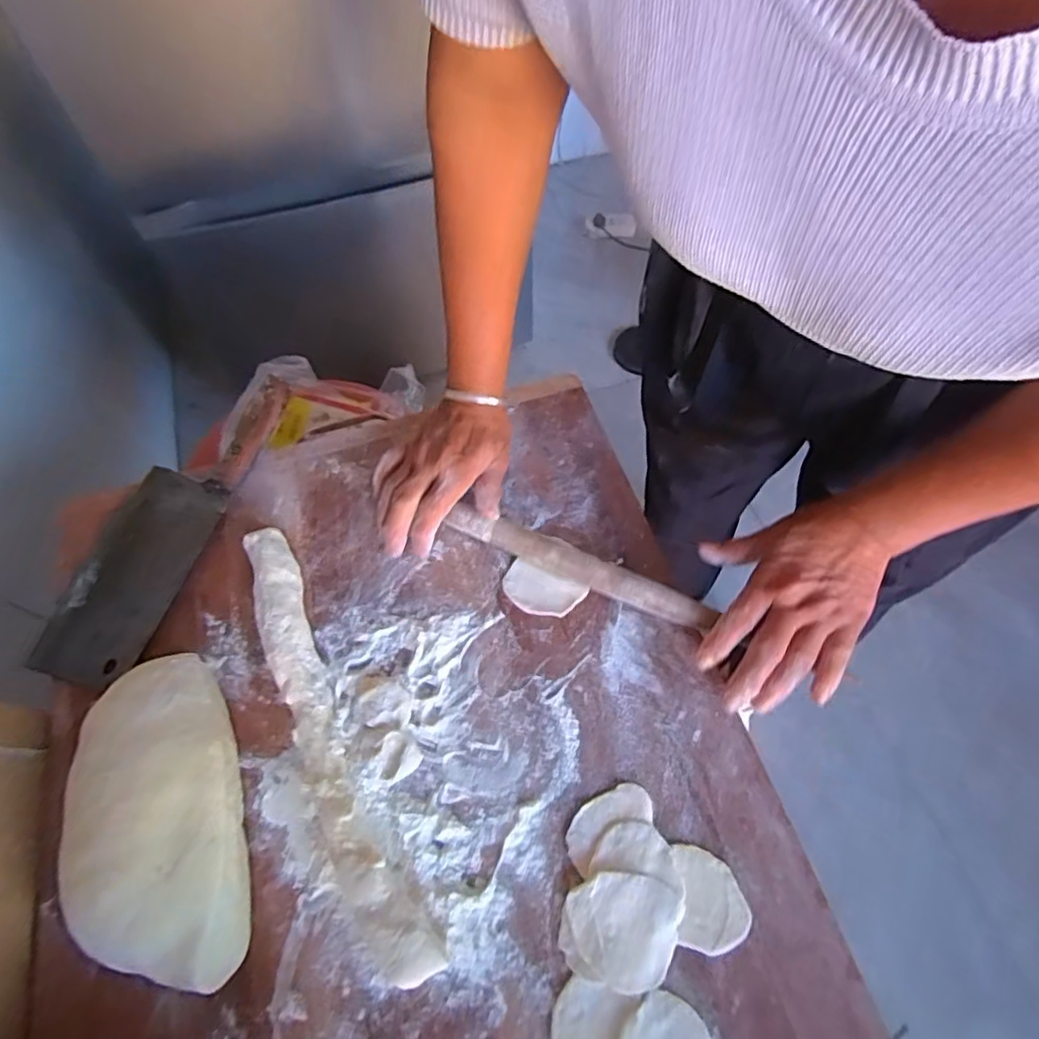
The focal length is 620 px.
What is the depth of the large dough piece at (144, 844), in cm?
40.4
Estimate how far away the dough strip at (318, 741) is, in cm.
43.7
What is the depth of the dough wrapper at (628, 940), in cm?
38.0
